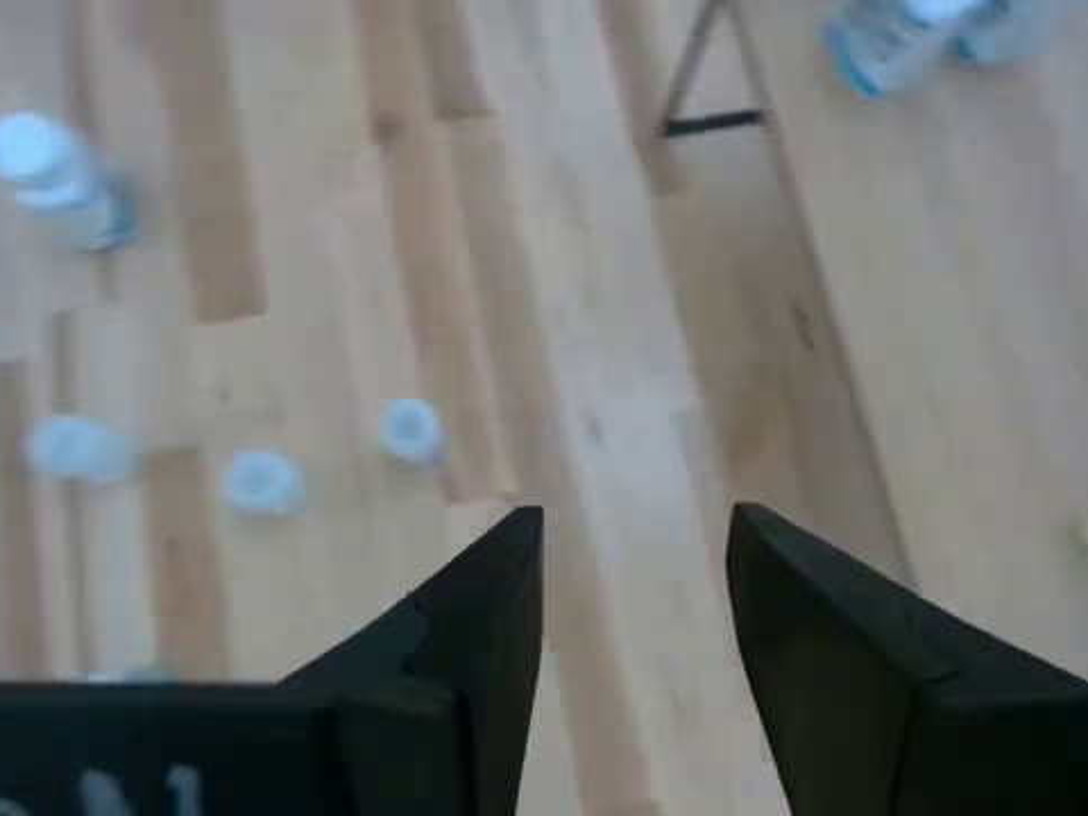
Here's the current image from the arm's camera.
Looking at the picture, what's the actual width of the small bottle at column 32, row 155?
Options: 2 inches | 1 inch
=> 2 inches
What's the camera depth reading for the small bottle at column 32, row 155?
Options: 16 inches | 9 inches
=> 16 inches
